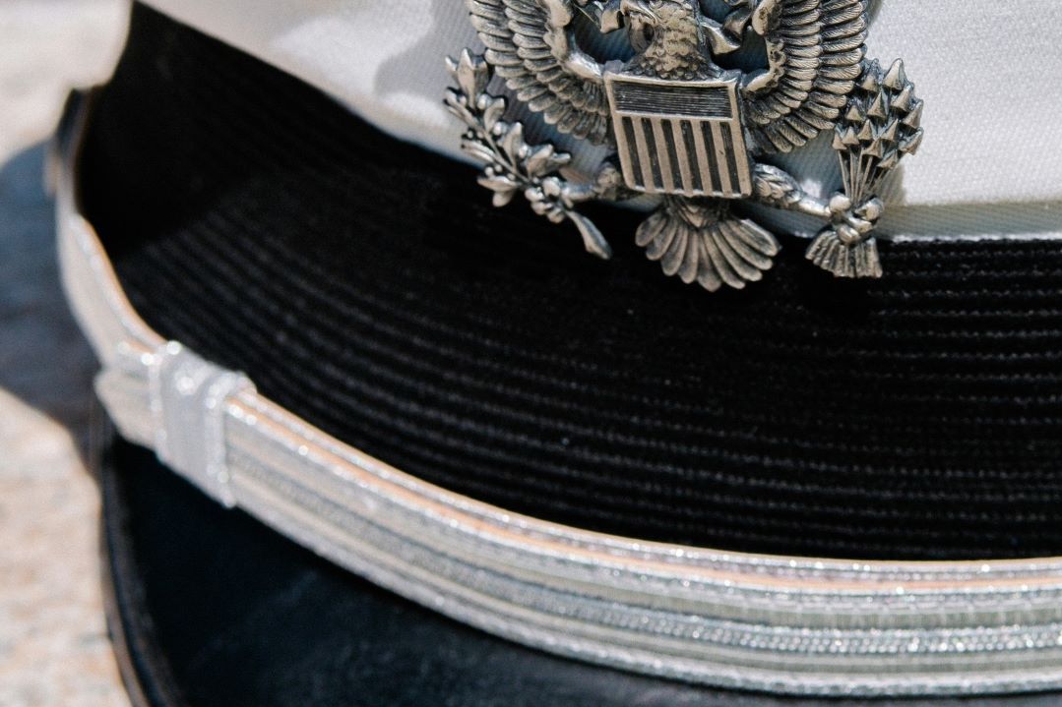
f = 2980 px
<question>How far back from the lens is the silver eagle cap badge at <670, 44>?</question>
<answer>about 35.9 centimetres</answer>
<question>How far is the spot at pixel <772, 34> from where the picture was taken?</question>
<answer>about 35.6 centimetres</answer>
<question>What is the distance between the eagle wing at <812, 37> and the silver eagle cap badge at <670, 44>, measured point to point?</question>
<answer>about 1.7 centimetres</answer>
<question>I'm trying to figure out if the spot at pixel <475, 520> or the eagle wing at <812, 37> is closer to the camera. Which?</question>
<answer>the eagle wing at <812, 37></answer>
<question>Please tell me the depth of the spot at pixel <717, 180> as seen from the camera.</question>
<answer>about 37.1 centimetres</answer>
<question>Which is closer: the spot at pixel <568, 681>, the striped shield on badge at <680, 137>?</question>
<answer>the striped shield on badge at <680, 137></answer>
